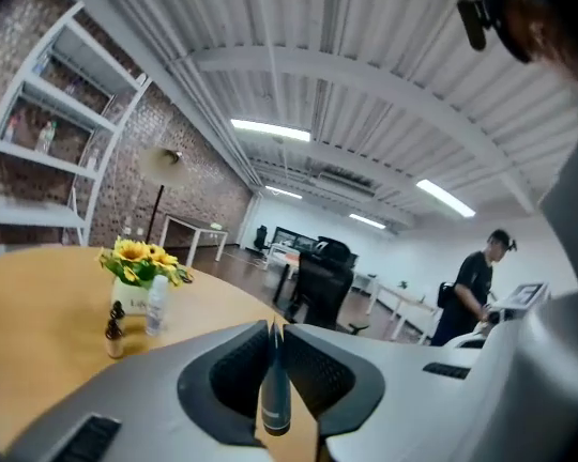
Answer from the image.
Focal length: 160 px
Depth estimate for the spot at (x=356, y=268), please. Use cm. 540.5 centimeters
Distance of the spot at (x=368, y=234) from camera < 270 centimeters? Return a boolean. False
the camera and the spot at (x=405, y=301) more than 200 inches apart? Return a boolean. False
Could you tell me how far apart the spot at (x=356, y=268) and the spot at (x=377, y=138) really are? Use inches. 169.5 inches
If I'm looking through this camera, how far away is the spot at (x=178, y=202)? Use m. 2.627 meters
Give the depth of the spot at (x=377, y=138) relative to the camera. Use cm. 226.3 centimeters
